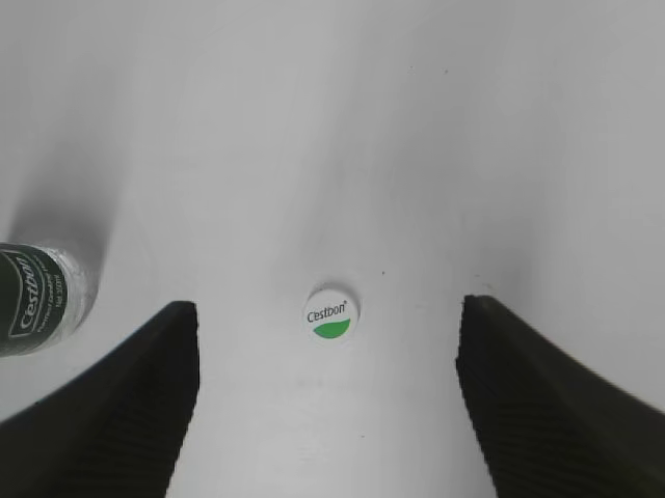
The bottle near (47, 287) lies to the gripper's left.
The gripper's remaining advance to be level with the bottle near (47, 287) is 11.5 cm.
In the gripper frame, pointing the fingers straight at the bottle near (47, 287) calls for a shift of 13.2 cm to the left and 5.3 cm down.
